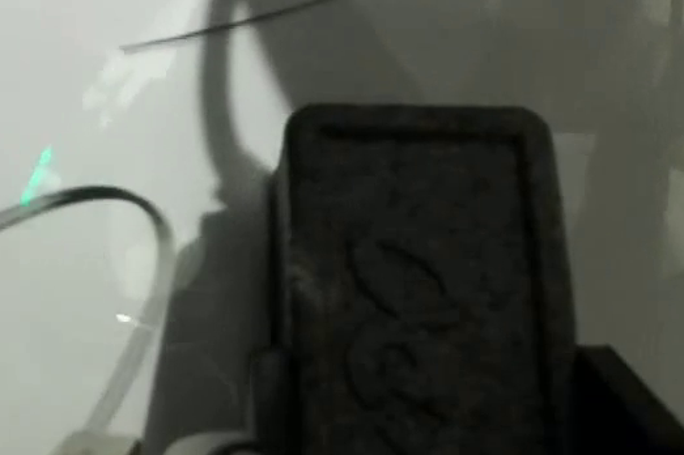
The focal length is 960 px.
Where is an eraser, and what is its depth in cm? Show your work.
Location: (428, 365)
Edges: (274, 382), (575, 343)
Size in pixels = √((575 − 274)² + (382 − 343)²) = 304 px
True size ≈ 5.0 cm
Distance = focal length × true size / size in pixels = 960 × 5.0 / 304 = 15.8 cm
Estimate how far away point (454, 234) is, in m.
0.166
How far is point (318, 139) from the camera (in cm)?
17.5
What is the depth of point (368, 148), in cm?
17.4
